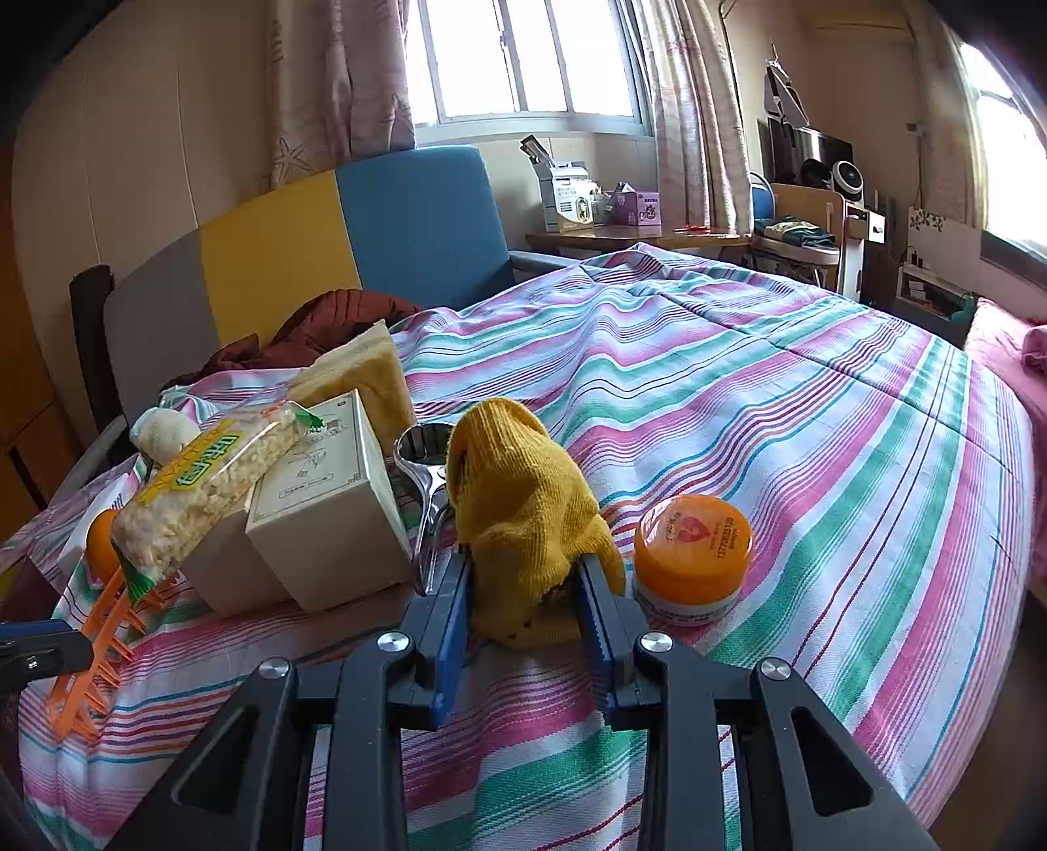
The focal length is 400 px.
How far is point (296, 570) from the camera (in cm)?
12.7
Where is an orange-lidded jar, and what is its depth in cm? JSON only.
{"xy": [692, 544], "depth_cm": 11.6}
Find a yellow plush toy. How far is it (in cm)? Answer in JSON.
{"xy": [525, 503], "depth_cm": 11.2}
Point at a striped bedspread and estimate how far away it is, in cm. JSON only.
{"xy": [721, 355], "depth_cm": 28.8}
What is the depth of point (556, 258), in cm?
80.5
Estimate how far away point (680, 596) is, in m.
0.111
